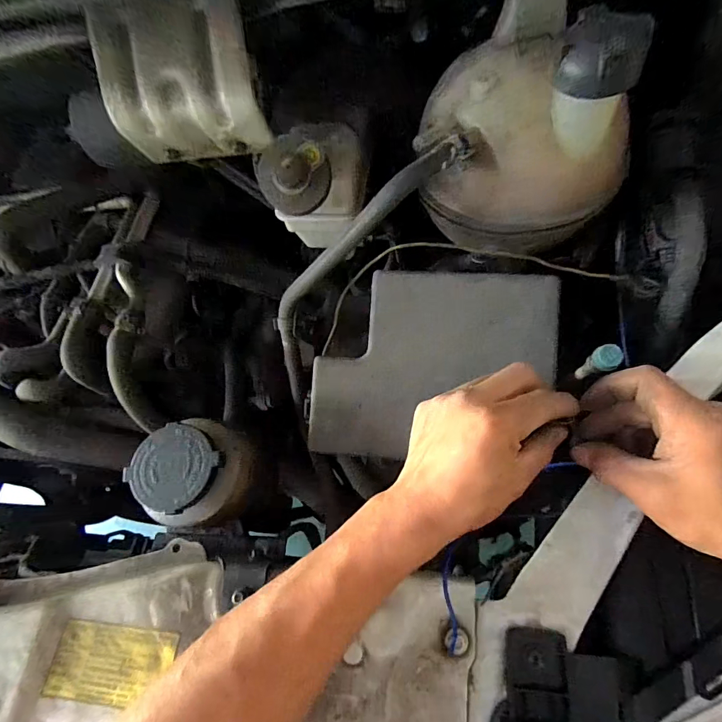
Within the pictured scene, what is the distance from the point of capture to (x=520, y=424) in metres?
0.23

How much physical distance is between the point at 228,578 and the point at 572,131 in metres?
0.41

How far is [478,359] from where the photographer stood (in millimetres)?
343

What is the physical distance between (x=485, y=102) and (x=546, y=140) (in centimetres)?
5.4

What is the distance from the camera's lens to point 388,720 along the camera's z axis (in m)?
0.25

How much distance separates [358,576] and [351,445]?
5.43 inches

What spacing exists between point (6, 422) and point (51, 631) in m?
0.27

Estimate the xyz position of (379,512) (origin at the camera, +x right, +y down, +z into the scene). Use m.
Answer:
(0.013, 0.098, 0.251)

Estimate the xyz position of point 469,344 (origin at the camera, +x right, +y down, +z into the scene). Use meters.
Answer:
(0.095, -0.013, 0.346)

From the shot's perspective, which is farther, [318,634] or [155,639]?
[155,639]

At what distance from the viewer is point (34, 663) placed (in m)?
0.30

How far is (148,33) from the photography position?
1.078 feet

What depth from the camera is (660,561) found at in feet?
0.89

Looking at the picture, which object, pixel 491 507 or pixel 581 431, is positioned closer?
pixel 491 507

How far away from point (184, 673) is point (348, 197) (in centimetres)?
37.2

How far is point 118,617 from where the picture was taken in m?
0.31

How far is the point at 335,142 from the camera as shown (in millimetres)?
382

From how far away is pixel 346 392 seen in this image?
1.171ft

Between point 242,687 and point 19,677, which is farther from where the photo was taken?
point 19,677

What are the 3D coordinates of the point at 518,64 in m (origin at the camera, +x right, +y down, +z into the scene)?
(0.117, -0.216, 0.308)

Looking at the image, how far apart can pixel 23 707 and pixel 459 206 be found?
506mm

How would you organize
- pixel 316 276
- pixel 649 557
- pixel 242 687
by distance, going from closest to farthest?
pixel 242 687, pixel 649 557, pixel 316 276

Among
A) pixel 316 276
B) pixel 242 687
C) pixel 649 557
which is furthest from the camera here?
pixel 316 276
